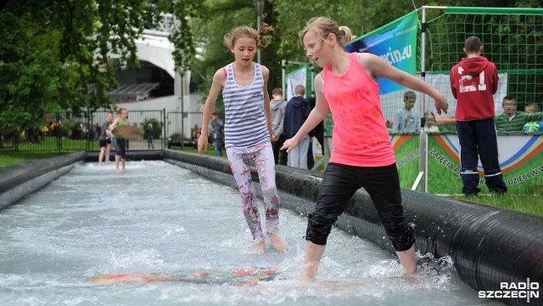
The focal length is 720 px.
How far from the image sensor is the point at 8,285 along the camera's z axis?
444 cm

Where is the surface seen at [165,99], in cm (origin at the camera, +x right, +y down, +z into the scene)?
(-989, -500, 6650)

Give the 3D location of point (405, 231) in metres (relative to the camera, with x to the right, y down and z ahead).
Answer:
(0.84, 0.49, 4.48)

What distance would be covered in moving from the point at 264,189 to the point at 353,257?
1.08 metres

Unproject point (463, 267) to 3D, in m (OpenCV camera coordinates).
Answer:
(1.17, 0.69, 4.36)

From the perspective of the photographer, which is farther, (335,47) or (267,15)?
(267,15)

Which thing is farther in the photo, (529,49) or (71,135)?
(71,135)

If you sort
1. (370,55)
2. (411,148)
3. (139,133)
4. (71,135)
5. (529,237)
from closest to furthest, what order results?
(529,237)
(370,55)
(411,148)
(139,133)
(71,135)

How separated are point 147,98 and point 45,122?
172ft

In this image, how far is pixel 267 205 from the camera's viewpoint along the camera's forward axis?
6.21m

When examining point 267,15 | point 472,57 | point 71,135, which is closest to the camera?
point 472,57

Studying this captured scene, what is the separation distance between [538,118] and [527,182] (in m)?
1.49

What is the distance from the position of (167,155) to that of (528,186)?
17109mm

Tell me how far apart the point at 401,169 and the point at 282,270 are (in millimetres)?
5303

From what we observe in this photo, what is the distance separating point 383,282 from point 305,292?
0.57m

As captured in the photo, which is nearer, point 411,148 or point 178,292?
point 178,292

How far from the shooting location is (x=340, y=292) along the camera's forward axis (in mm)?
4176

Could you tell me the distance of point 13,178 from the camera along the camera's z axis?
10.2 meters

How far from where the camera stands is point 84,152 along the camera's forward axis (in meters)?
25.0

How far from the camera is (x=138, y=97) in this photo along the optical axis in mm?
74438

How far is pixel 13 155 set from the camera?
72.9ft

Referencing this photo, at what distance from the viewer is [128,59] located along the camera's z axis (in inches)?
989

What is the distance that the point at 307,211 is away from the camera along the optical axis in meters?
7.90
